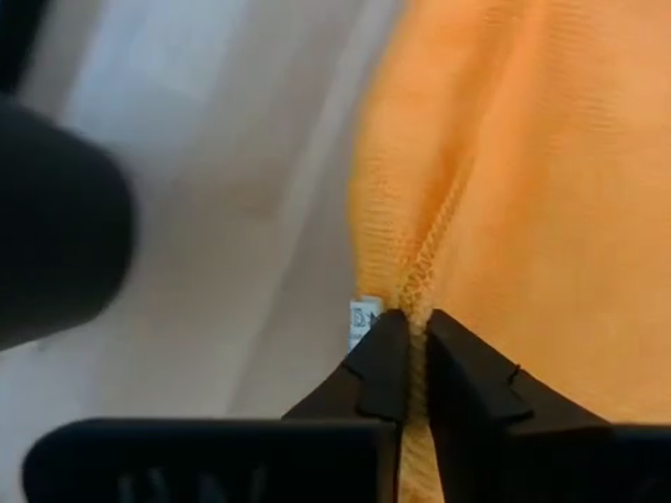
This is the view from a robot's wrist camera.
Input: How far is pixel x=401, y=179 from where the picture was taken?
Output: around 11.3 cm
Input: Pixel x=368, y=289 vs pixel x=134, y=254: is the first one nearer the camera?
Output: yes
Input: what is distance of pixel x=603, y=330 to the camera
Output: around 11.4 cm
